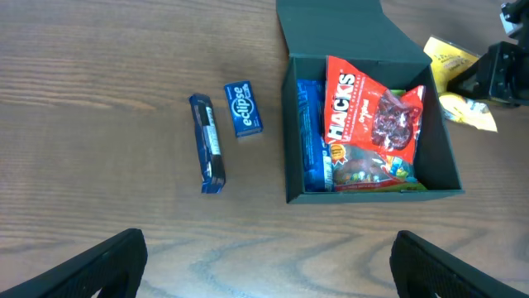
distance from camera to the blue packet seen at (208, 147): 35 cm
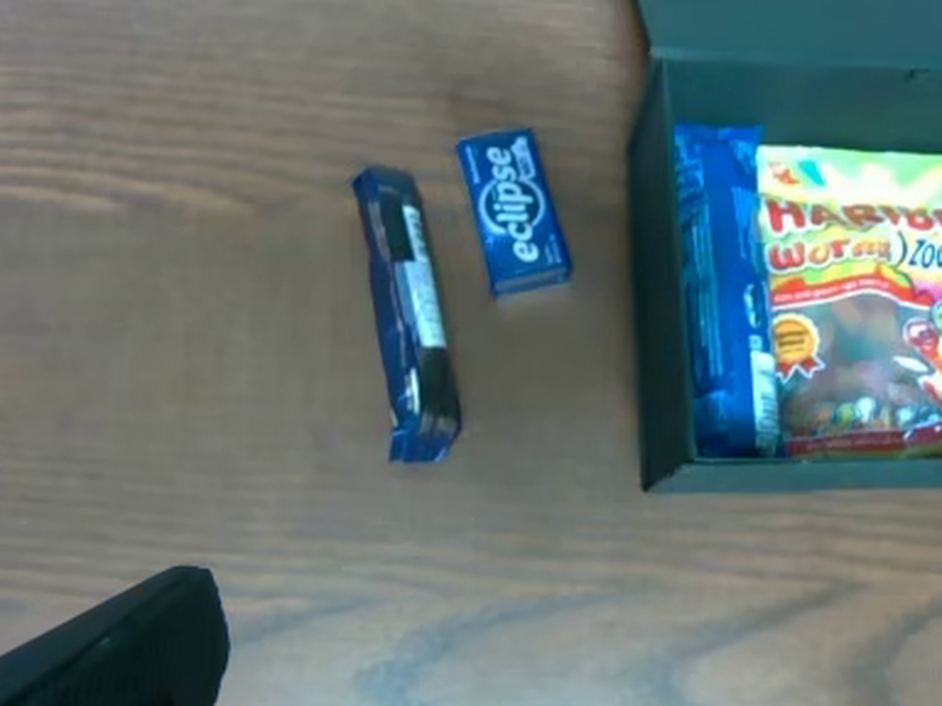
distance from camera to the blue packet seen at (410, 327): 35 cm
